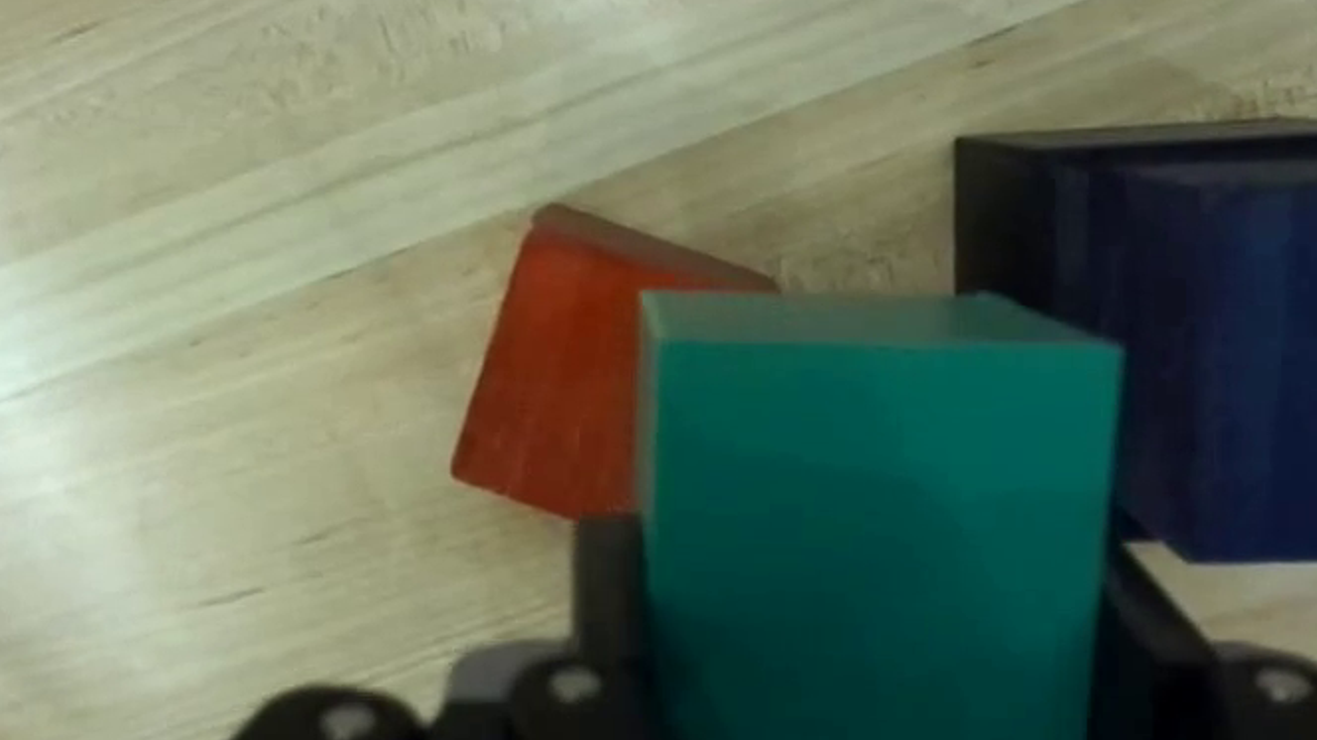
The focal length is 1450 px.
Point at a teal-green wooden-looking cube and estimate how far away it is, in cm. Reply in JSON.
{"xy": [873, 431], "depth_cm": 14.5}
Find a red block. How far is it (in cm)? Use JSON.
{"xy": [548, 415], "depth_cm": 26.7}
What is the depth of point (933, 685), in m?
0.15
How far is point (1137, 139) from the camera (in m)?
0.25
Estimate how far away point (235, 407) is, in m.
0.33
